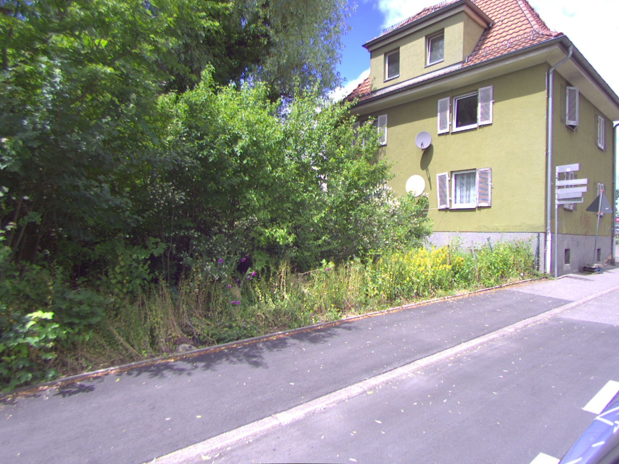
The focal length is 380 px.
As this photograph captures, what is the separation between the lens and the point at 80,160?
165 inches

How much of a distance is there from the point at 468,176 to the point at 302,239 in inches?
368

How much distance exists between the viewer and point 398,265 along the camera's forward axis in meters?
7.78

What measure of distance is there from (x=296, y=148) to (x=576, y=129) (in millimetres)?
12123

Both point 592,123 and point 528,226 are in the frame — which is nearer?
point 528,226

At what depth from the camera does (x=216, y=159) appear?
18.6ft

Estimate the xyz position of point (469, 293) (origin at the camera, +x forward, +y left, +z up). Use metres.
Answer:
(8.67, -3.56, -1.32)

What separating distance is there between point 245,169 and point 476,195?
10286mm

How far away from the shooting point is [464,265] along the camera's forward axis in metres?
9.92

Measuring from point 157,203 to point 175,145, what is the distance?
1.00m

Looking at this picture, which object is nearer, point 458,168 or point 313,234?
point 313,234

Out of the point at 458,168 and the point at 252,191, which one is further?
the point at 458,168

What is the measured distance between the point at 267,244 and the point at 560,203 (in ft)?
32.7

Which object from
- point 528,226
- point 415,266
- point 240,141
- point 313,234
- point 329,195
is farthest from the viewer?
point 528,226

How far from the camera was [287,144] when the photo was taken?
22.7 feet

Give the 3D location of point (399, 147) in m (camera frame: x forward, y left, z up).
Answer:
(16.11, -3.72, 3.42)

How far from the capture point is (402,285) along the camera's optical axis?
25.7 feet

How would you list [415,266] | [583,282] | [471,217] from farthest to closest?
[471,217] > [583,282] > [415,266]

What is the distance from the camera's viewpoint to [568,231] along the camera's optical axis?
13408 mm

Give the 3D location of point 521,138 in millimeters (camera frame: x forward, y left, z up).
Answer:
(12584, -6852, 2920)

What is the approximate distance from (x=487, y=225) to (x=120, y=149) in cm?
1207

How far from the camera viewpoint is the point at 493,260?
10.6 meters

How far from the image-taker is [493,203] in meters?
13.2
